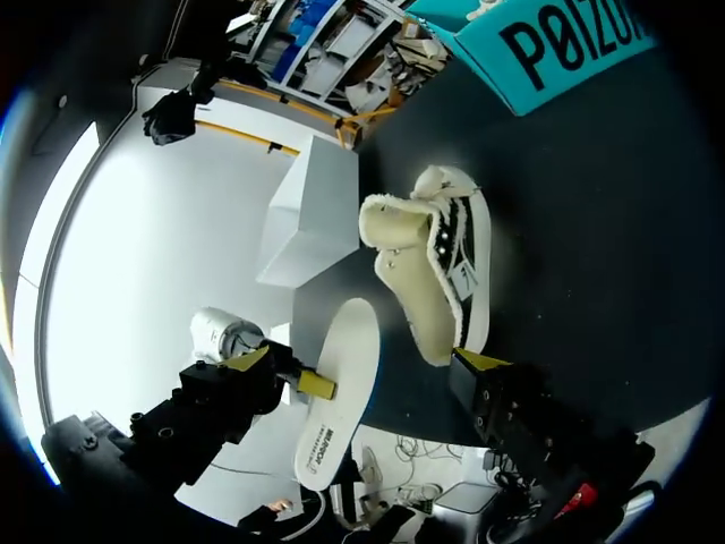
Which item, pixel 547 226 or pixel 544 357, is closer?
pixel 544 357

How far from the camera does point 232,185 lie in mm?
1549

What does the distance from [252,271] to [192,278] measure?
435 millimetres

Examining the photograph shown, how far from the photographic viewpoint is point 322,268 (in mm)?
608

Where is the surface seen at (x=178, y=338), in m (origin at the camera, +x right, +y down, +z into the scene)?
(-1.169, 0.434, 1.122)

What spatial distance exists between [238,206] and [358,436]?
1.925 metres

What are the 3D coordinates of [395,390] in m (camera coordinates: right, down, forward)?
(0.049, 0.190, 0.340)

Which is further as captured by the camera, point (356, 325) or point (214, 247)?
point (214, 247)

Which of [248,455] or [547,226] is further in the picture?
[248,455]

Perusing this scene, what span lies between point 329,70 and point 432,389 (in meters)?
2.363

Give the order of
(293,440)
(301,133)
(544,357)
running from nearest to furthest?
(544,357), (293,440), (301,133)

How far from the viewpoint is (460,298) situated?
0.229m

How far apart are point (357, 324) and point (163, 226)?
1.708 meters

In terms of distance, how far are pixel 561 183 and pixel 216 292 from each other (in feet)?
5.488

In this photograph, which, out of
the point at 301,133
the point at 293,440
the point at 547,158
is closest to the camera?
the point at 547,158

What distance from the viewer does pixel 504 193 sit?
0.254 m

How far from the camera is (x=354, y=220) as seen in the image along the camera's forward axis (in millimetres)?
527

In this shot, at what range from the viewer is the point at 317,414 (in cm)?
23.2

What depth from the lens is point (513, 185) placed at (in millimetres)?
244

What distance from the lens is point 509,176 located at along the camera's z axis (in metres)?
0.250

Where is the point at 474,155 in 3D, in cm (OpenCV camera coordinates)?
(16.2, -16.8, 30.0)

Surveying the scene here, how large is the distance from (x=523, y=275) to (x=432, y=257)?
115 mm

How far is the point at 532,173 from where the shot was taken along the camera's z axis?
0.724 ft
